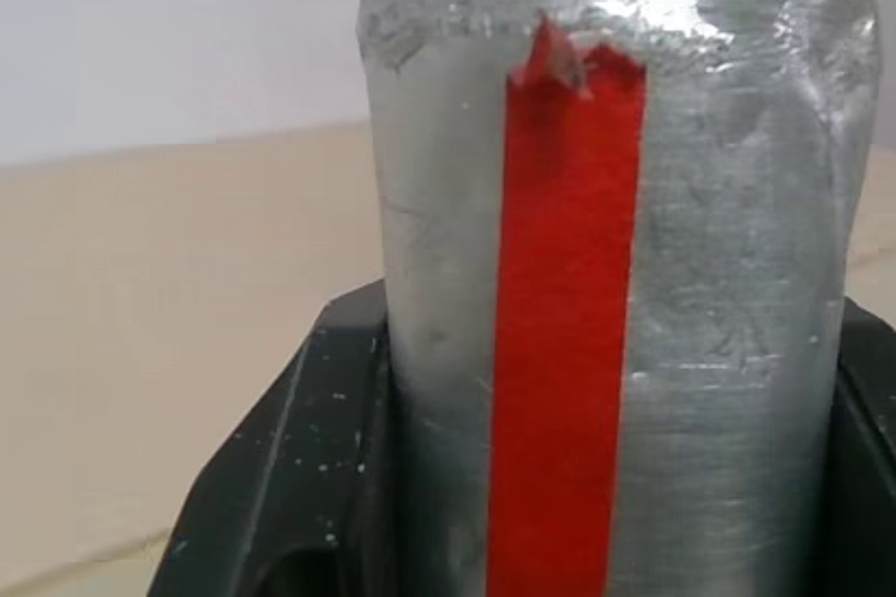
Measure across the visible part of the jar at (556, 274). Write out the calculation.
True size: about 3.6 cm
Edge pixels: (387, 280), (844, 264)
Apparent size = sqrt((844 - 387)^2 + (280 - 264)^2) = 457 px
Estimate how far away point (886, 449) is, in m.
0.06
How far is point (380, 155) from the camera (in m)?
0.07
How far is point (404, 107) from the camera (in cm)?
6.5
